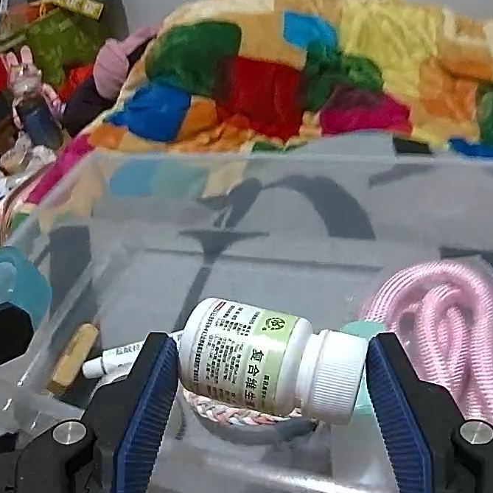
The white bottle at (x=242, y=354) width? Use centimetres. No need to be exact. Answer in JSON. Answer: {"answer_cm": 3}
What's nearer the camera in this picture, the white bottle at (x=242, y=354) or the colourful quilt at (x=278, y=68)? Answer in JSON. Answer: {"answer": "white bottle"}
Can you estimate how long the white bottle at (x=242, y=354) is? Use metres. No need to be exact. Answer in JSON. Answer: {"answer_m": 0.05}
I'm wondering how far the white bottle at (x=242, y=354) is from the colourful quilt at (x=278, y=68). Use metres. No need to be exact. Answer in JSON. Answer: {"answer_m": 0.62}
